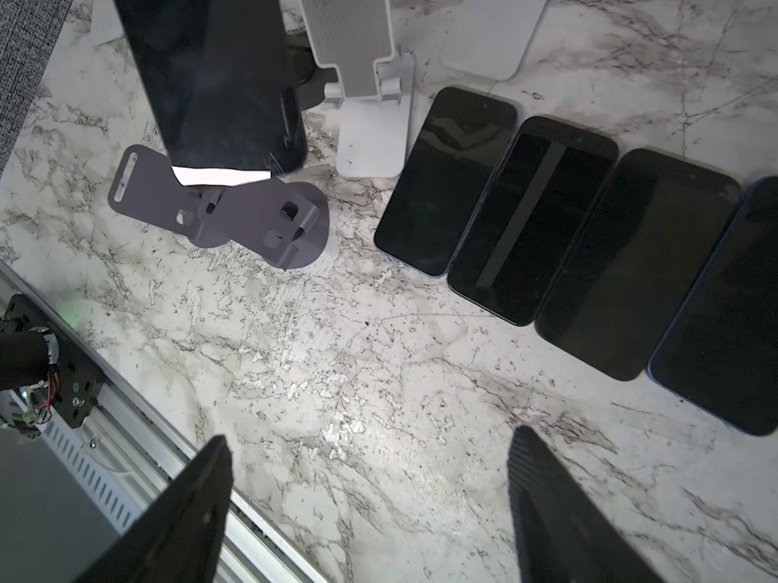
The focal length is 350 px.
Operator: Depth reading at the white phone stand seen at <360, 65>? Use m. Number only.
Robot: 0.271
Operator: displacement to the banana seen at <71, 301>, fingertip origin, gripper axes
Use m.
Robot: No banana in this image
